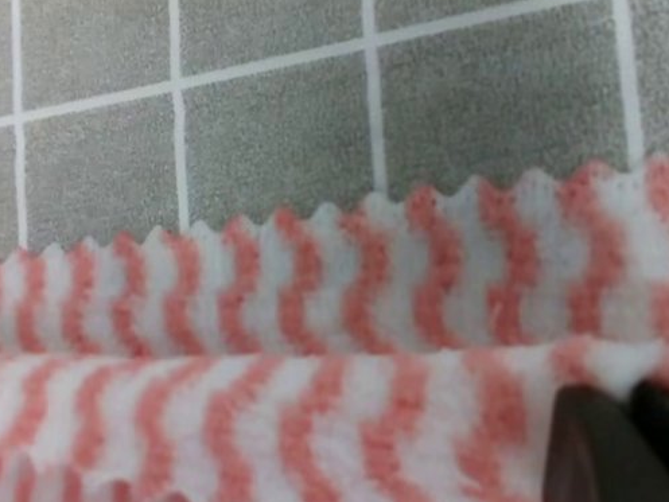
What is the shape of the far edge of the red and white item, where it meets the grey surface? Wavy or scalloped
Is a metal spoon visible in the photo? No, there is no metal spoon visible in the photo.
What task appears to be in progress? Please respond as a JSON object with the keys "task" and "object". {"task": "folding or handling fabric", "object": "red and white striped cloth"}
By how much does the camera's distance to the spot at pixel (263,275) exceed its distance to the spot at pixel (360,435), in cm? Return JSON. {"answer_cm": 4}
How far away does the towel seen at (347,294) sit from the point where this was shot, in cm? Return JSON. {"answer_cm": 17}
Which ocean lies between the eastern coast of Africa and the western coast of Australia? The Indian Ocean lies between the eastern coast of Africa and the western coast of Australia.
